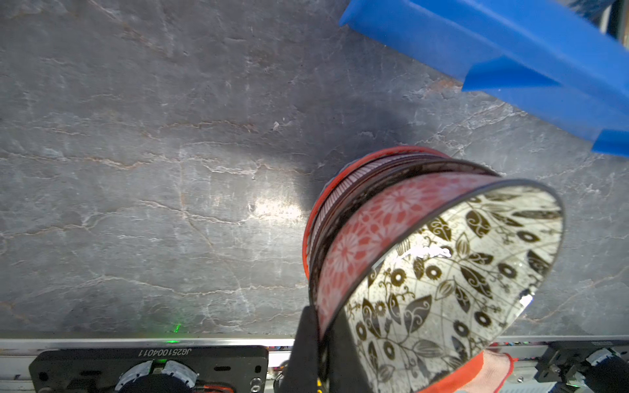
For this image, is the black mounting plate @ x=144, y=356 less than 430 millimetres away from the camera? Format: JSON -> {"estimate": true}
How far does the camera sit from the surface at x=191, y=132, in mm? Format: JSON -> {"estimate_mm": 155}
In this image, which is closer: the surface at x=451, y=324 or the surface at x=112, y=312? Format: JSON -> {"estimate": "surface at x=451, y=324"}
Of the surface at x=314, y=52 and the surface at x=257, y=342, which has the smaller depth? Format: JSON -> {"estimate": "surface at x=314, y=52"}
